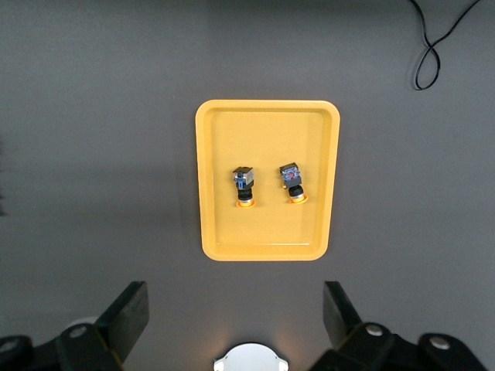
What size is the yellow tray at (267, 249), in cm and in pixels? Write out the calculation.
Actual span ≈ 33.4 cm
Edge pixels: (267, 100), (267, 260)
Apparent span = 260 - 100 = 160 px
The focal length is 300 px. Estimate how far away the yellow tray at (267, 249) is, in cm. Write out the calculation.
Distance from the camera = focal length * actual span / apparent span = 300 * 33.4 / 160 = 62.6 cm
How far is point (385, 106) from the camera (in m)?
0.569
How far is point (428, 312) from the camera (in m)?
0.723
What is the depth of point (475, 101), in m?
0.567
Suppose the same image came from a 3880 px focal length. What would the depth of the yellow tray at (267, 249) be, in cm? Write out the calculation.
Distance from the camera = focal length * actual span / apparent span = 3880 * 33.4 / 160 = 810.0 cm
